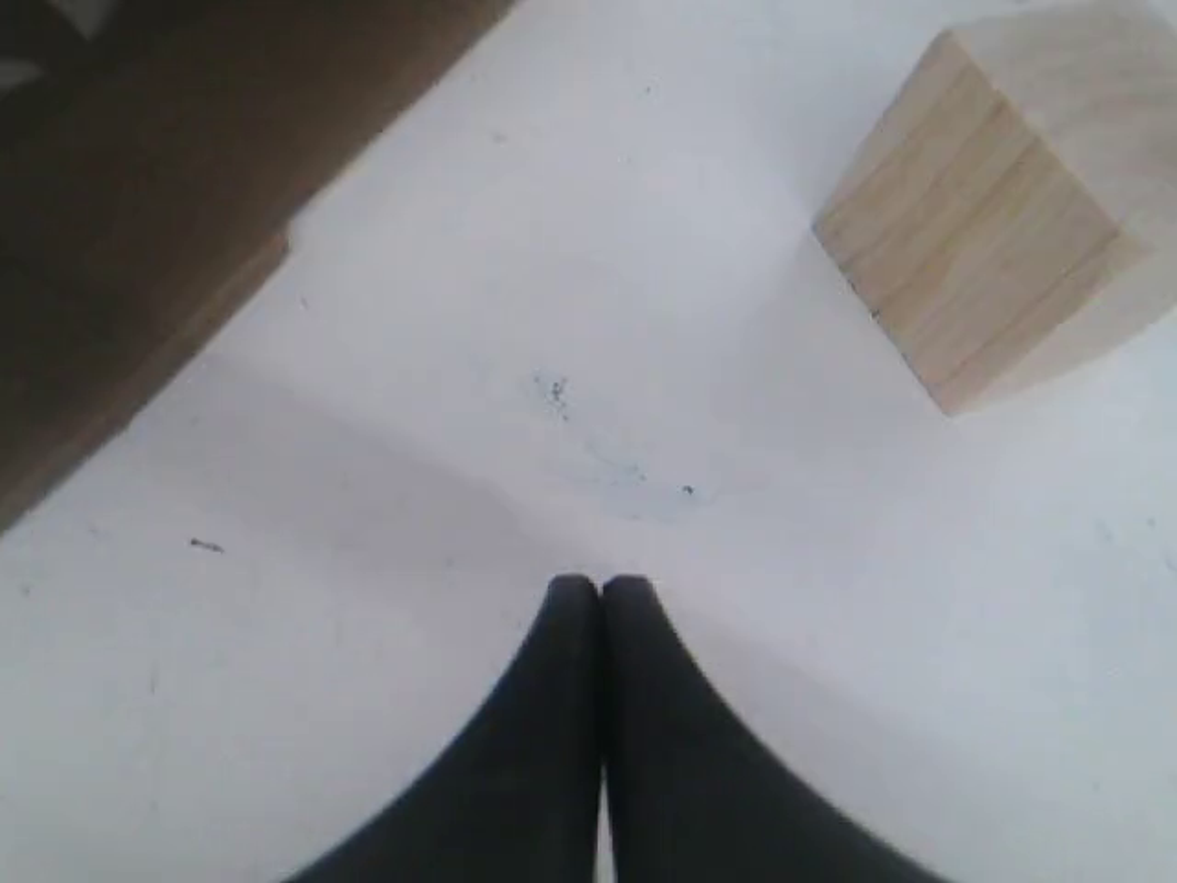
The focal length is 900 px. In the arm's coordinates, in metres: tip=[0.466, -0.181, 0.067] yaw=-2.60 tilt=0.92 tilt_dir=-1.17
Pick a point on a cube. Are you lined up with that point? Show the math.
Cube: pixel (1021, 194)
Where the gripper would land if lowered straight down: (546, 718)
Error right in the image ≈ 0.079 m
Error up in the image ≈ 0.087 m
Image right, in the arm's axes = (cos(yaw), sin(yaw)) = (cos(-2.60), sin(-2.60)) = (-0.857, -0.516)
Image up, in the arm's axes = (-sin(yaw), cos(yaw)) = (0.516, -0.857)
Move = error right · image right + error up · image up = 0.079 · (-0.857, -0.516) + 0.087 · (0.516, -0.857) = (-0.023, -0.115) m
New position = tip + move = (0.466, -0.181) + (-0.023, -0.115) = (0.443, -0.296) m
Distance to move = √((-0.023)² + (-0.115)²) = 0.117 m
Lined up (within 0.02 m)? 0.117 ≥ 0.02, so no
